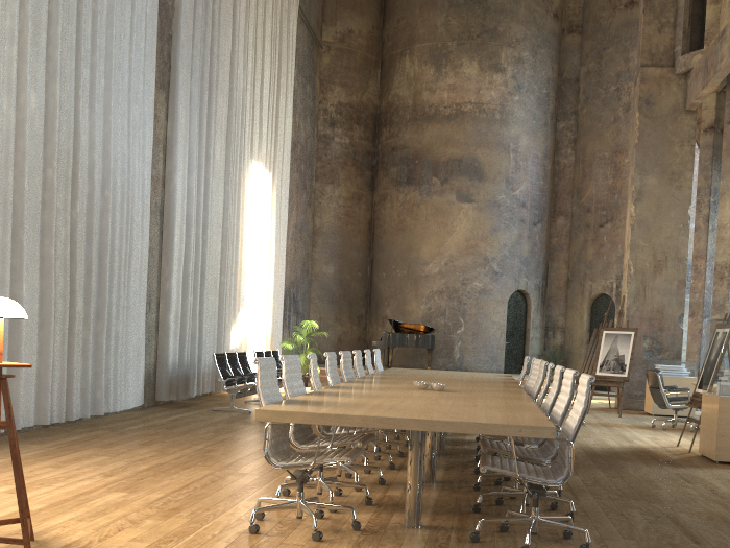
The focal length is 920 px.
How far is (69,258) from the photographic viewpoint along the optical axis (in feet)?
33.1

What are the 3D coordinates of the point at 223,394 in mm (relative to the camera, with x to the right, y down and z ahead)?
(-2564, 2174, 16505)

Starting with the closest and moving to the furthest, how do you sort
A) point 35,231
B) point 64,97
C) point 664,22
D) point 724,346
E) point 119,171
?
point 35,231 → point 64,97 → point 119,171 → point 664,22 → point 724,346

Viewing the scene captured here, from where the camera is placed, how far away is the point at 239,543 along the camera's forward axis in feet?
16.3

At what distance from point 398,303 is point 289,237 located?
4254 mm

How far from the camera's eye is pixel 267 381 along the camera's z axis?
5.45m

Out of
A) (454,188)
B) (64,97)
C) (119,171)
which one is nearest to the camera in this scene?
(64,97)

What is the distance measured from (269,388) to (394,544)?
3.90 ft

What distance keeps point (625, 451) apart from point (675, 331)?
7.60 metres

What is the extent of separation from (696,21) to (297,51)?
8940 mm

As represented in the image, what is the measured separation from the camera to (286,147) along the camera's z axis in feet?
68.2

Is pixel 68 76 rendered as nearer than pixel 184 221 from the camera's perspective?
Yes

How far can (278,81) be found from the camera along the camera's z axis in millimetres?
19804

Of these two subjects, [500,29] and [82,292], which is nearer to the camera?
[82,292]

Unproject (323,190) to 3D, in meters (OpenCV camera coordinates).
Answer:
(-1.12, -2.24, 25.35)

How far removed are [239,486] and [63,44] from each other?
18.3ft

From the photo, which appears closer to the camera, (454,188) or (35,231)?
(35,231)

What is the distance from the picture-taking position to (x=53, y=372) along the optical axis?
978cm

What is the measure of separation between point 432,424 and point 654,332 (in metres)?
13.6

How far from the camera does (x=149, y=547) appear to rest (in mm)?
4766

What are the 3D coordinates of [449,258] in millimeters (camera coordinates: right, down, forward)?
(2248, -396, 24425)

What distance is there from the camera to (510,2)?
24.9 meters

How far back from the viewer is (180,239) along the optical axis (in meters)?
13.8
